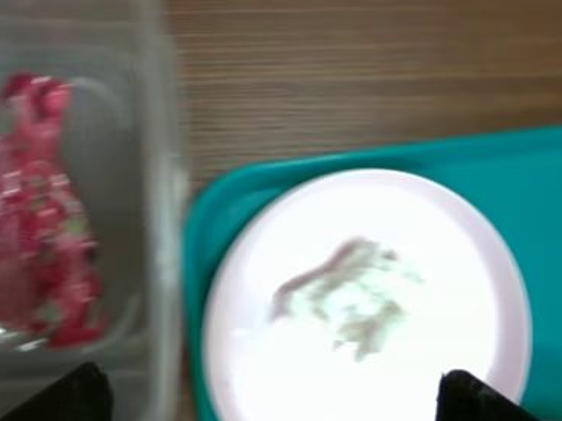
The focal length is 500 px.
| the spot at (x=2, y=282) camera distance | 23 cm |
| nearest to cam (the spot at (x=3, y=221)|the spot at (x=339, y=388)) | The spot at (x=3, y=221) |
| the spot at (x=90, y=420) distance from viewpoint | 9 cm |
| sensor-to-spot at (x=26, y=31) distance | 27 cm |
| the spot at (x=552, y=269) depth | 32 cm |
